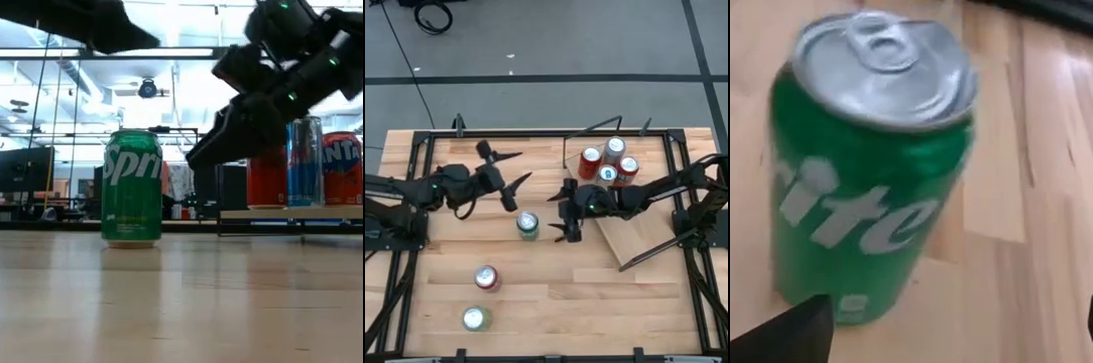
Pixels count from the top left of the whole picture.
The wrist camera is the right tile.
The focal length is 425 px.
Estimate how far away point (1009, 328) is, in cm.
22.7
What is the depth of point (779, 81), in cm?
11.9
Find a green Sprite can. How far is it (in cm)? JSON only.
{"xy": [871, 170], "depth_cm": 11.4}
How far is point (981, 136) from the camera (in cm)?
31.6
